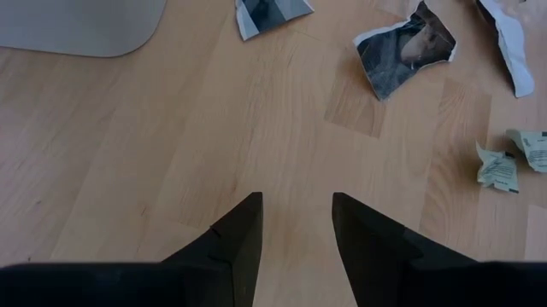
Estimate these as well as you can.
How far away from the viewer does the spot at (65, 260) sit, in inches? 6 inches.
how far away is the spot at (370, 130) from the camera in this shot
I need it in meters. 0.19 meters.
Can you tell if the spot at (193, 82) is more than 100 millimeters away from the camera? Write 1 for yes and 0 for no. 1
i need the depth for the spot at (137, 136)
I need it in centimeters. 17 centimeters.
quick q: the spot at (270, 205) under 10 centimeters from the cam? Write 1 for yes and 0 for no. 0
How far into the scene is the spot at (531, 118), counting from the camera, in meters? 0.22 meters.
